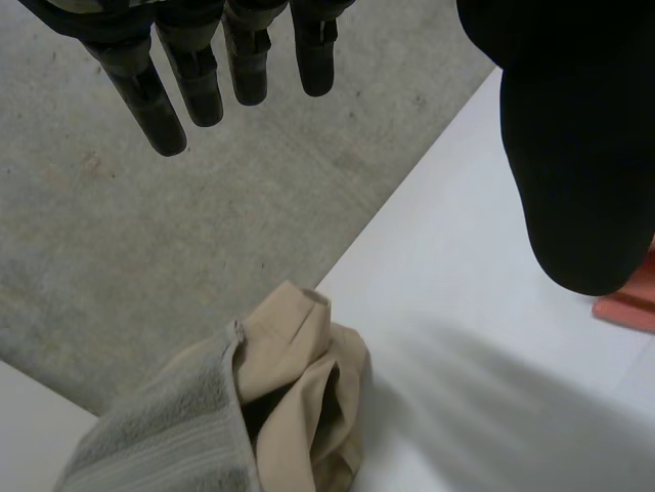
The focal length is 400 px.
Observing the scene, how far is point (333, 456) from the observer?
0.31 m

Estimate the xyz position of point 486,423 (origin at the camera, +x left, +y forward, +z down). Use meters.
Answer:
(-0.106, 0.267, 0.117)

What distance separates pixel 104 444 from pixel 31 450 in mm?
396

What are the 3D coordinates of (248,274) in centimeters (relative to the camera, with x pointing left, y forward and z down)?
(14.0, 70.1, 4.3)

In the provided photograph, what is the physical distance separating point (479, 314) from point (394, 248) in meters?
0.24

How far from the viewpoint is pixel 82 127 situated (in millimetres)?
609

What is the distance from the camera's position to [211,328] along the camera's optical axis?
694 mm

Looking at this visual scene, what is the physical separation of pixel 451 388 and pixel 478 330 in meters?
0.05

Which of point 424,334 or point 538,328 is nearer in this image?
point 538,328

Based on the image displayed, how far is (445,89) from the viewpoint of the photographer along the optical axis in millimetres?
762

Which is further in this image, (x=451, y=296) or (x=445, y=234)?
(x=445, y=234)

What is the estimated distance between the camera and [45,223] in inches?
24.01

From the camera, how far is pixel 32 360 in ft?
2.05

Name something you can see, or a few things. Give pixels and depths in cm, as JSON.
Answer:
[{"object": "grey floor", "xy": [154, 236], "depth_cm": 65.3}, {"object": "orange towel", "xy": [629, 309], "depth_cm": 23.5}]

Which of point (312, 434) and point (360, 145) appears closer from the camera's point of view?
point (312, 434)

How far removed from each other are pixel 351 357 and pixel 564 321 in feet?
0.59

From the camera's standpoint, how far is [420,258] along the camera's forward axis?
19.18 inches

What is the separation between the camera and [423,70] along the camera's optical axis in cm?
74.6
